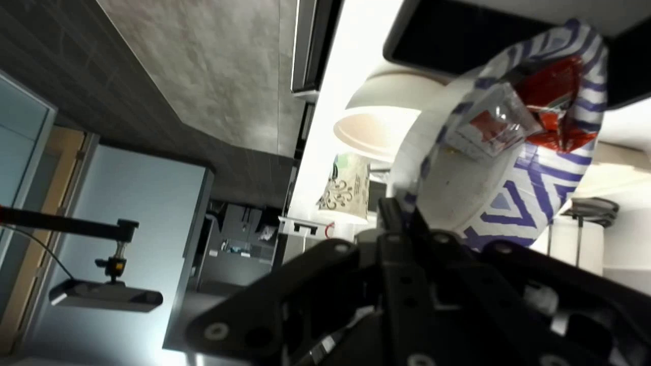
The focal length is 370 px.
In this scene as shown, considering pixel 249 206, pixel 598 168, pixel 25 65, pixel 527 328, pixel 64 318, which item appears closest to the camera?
pixel 527 328

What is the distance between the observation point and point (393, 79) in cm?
34.2

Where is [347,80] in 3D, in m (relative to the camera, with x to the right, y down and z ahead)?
(0.020, -0.110, 0.395)

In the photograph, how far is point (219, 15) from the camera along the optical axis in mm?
1792

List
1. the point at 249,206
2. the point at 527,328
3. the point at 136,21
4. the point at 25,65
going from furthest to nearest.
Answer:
the point at 249,206, the point at 25,65, the point at 136,21, the point at 527,328

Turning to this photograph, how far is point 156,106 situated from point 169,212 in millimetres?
1154

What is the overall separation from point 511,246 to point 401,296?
0.05 meters

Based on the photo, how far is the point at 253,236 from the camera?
206.69 inches

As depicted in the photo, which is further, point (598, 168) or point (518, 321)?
point (598, 168)

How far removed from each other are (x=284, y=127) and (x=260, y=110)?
1.064ft

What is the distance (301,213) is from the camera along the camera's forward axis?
1.44 metres

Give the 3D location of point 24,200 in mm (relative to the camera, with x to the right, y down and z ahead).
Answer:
(-2749, 140, 3381)

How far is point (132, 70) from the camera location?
257.3 cm

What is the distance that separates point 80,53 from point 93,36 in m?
0.34

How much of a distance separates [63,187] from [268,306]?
442.4cm

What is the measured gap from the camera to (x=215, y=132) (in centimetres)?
345.6

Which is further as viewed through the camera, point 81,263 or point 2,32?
point 81,263

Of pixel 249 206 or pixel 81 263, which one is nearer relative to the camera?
pixel 81 263

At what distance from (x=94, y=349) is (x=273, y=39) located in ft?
10.58

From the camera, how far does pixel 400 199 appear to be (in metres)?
0.16

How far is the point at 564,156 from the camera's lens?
0.20m

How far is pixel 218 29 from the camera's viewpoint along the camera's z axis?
190.4cm

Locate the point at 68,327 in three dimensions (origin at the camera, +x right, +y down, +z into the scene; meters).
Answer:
(-2.308, 1.274, 3.323)
